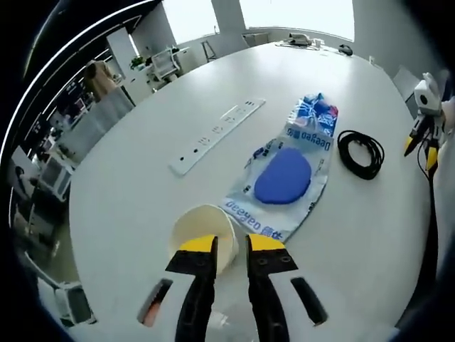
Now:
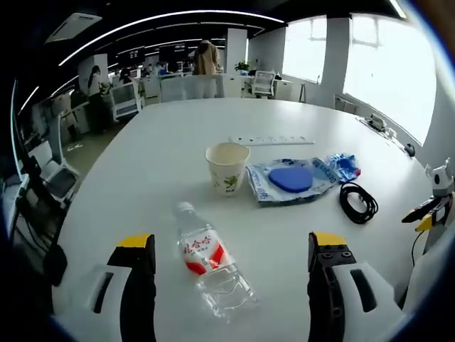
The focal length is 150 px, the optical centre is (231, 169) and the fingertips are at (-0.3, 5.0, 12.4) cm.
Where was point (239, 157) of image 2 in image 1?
[215, 222]
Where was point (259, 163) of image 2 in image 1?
[233, 186]
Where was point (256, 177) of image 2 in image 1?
[247, 217]
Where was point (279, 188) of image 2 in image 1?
[281, 206]
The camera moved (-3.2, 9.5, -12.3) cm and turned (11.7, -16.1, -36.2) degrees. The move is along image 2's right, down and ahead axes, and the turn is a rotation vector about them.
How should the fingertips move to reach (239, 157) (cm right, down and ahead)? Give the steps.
Same point in image 1: (215, 222)
Lens distortion: small
With the camera's turn undone = (215, 222) rotated by (-11.7, 16.1, 36.2) degrees = (215, 247)
Parallax in y = 247 - 157 = 90 px
Pixels from centre = 247 - 169 = 78 px
Depth = (focal length · move down - pixels from centre · move ahead) / parallax = (150 · 9.5 - 78 · (-12.3)) / 90 = (1425 - (-959.4)) / 90 = 2384.4 / 90 = 26.5 cm
Right of the camera = (x - centre x) · depth / focal length = (239 - 231) · 26.5 / 150 = 1.4 cm
Down from the camera = (y - centre y) · depth / focal length = (157 - 169) · 26.5 / 150 = -2.1 cm
Offset = (right, down, depth) - fingertips = (1.4, -2.1, 26.5) - (-0.3, 5.0, 12.4) = (1.7, -7.1, 14.1) cm
Would closing now pinch that exact spot? no
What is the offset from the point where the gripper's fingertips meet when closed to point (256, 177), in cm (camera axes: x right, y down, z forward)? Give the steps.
Same point in image 1: (247, 217)
Lens distortion: small
With the camera's turn undone = (247, 217) rotated by (-11.7, 16.1, 36.2) degrees = (245, 269)
Parallax in y = 269 - 177 = 92 px
Pixels from centre = 269 - 169 = 100 px
Depth = (focal length · move down - pixels from centre · move ahead) / parallax = (150 · 9.5 - 100 · (-12.3)) / 92 = (1425 - (-1230)) / 92 = 2655 / 92 = 28.9 cm
Right of the camera ≈ 4.7 cm
Down from the camera ≈ 1.7 cm
Offset = (right, down, depth) - fingertips = (4.7, 1.7, 28.9) - (-0.3, 5.0, 12.4) = (5.0, -3.3, 16.5) cm
Would closing now pinch that exact spot? no
